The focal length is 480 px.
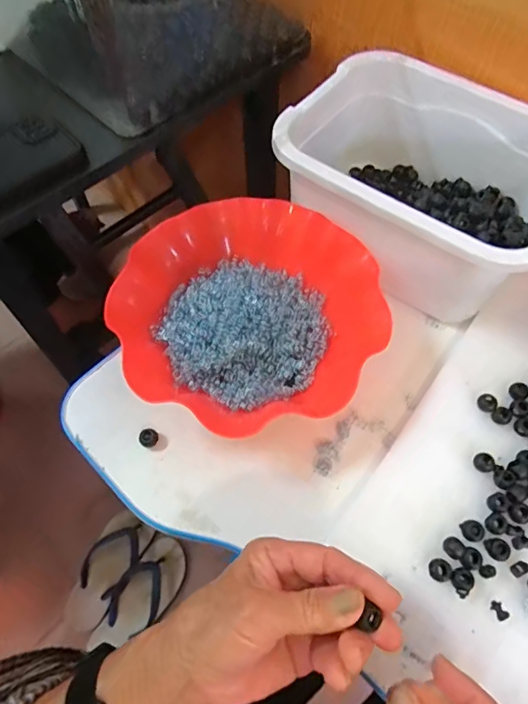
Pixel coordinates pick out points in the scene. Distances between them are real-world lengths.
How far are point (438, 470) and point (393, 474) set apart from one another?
0.118 feet

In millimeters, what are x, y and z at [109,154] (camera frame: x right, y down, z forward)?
(-143, -183, 442)

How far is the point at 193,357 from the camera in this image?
1.345ft

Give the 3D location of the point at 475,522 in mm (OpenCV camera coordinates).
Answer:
(158, 127, 357)

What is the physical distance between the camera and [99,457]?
0.402 metres

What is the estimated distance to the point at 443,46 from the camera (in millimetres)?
469

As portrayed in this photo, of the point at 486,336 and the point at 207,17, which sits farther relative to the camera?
the point at 207,17

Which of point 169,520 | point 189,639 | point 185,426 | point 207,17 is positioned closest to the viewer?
point 189,639

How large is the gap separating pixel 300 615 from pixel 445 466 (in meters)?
0.186

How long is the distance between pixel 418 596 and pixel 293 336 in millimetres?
225

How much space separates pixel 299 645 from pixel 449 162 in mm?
472

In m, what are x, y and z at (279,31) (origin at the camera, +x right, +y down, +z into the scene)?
(0.017, -0.341, 0.510)

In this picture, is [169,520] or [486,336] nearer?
[169,520]

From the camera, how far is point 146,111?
0.447m

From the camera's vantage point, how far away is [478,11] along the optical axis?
16.86 inches

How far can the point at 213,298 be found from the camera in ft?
1.389

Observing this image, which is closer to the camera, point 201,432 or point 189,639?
point 189,639

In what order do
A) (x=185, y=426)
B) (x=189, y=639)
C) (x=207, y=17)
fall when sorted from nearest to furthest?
1. (x=189, y=639)
2. (x=185, y=426)
3. (x=207, y=17)

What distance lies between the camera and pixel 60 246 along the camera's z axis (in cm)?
56.5

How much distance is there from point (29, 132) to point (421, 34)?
1.269 ft

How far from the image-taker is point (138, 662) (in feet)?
0.902

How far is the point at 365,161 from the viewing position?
551mm

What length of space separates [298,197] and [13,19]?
421 mm
